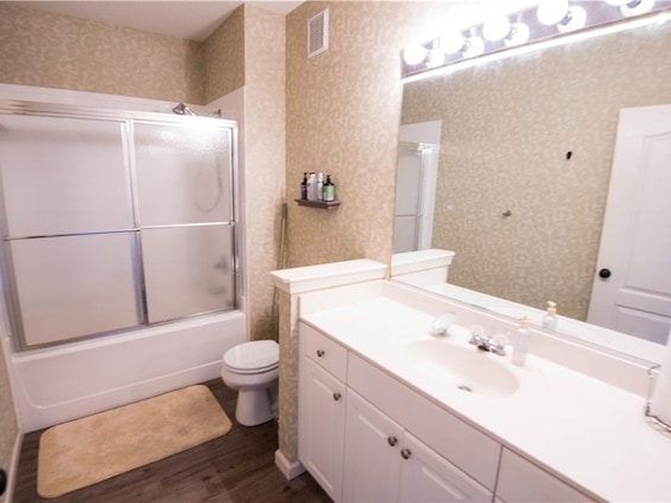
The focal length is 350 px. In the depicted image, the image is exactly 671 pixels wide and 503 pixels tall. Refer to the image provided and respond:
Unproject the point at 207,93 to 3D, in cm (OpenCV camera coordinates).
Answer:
(-111, -136, 294)

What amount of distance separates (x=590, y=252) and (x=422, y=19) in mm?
1208

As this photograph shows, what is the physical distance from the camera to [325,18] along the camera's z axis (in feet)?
6.74

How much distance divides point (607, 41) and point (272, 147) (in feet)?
6.36

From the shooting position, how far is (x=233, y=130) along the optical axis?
8.11 ft

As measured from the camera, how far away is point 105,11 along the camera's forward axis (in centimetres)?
234

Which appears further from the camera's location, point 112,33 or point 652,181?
point 112,33

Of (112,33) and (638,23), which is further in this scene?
(112,33)

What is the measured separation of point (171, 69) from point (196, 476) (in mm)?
2971

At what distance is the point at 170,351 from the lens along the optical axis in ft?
7.87

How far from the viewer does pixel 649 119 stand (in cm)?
105

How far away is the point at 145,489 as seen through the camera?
5.39ft

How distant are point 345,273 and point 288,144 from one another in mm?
1298

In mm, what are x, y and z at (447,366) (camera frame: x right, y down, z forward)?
(438, 455, 1388)

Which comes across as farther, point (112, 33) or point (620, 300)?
point (112, 33)

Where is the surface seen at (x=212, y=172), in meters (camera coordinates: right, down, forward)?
(-0.91, -0.58, 2.50)

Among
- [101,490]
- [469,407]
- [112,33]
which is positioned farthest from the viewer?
[112,33]

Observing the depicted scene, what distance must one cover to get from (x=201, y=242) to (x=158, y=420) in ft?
3.95

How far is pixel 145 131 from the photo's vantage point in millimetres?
2189

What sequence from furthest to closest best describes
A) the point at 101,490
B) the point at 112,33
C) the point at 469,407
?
the point at 112,33 > the point at 101,490 > the point at 469,407

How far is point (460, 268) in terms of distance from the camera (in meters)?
1.59

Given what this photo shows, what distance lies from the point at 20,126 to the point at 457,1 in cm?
231

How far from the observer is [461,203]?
61.6 inches
